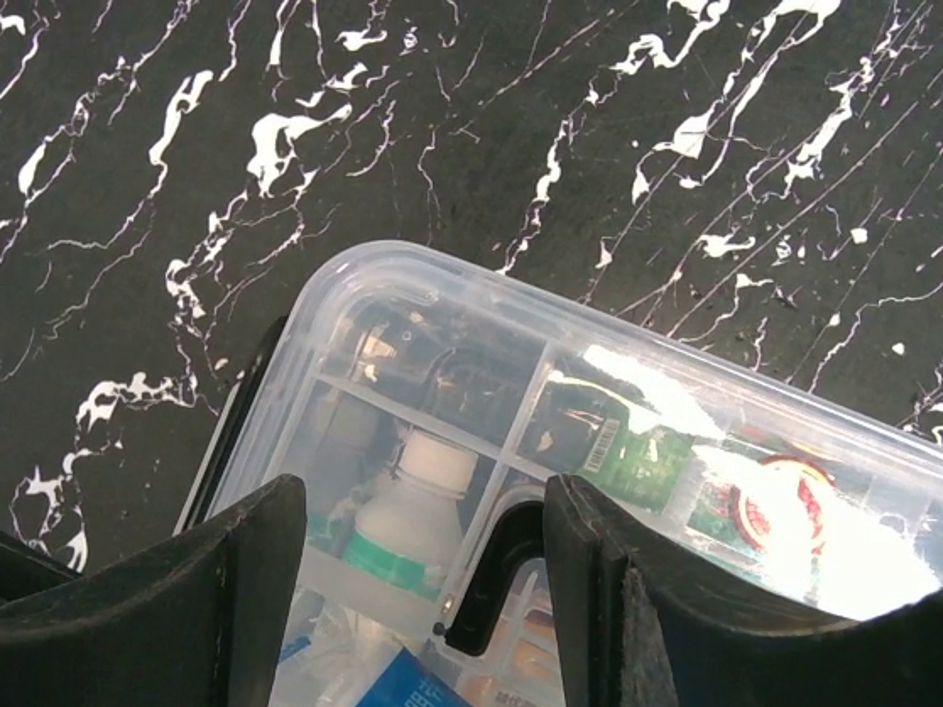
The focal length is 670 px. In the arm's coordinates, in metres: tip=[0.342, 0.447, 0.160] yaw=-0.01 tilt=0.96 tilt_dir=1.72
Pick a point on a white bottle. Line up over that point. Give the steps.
White bottle: at (408, 537)
Going straight down, the gripper lands at: (434, 484)
Offset right in the picture ≈ -0.007 m
Offset up in the picture ≈ -0.013 m
Picture right, in the arm's axes = (cos(yaw), sin(yaw)) = (cos(-0.01), sin(-0.01)) = (1.000, -0.010)
Picture up, in the arm's axes = (-sin(yaw), cos(yaw)) = (0.010, 1.000)
Move = offset right * picture right + offset up * picture up = -0.007 * (1.000, -0.010) + (-0.013) * (0.010, 1.000) = (-0.007, -0.013) m
Target = tip + move = (0.342, 0.447) + (-0.007, -0.013) = (0.335, 0.434) m
Distance to move = sqrt((-0.007)^2 + (-0.013)^2) = 0.015 m
Lined up already (within 0.02 m)? 0.015 < 0.02, so yes
